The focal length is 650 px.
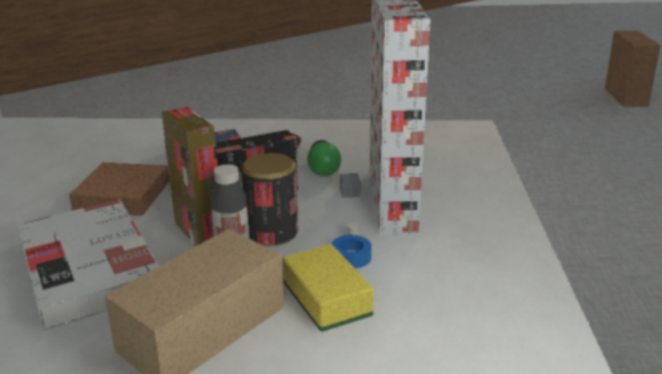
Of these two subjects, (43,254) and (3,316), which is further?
(43,254)

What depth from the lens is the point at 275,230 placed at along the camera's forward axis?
0.88 meters

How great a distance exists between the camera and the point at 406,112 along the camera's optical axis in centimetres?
83.3

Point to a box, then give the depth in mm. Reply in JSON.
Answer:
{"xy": [121, 187], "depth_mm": 982}

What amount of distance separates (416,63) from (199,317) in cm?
39.8

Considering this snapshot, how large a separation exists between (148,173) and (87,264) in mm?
260

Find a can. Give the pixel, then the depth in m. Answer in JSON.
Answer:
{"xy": [271, 198], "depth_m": 0.852}

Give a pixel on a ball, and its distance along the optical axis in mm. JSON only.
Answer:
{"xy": [324, 159], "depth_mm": 1044}

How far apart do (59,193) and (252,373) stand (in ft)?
1.76

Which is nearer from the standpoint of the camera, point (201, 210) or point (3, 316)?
point (3, 316)

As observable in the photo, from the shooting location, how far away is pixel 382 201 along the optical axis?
0.89 metres

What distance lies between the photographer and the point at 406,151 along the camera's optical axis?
0.86 metres

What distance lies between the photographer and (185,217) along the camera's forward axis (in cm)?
89.2

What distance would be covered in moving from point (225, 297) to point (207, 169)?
21.3 cm

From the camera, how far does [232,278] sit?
0.69 metres

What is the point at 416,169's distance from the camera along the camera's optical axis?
87.0cm

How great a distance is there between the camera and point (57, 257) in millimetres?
805

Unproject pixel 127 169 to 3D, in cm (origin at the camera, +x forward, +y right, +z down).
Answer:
(103.8, -33.4, -2.7)

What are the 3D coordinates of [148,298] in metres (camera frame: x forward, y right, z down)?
(0.661, -0.188, 0.116)
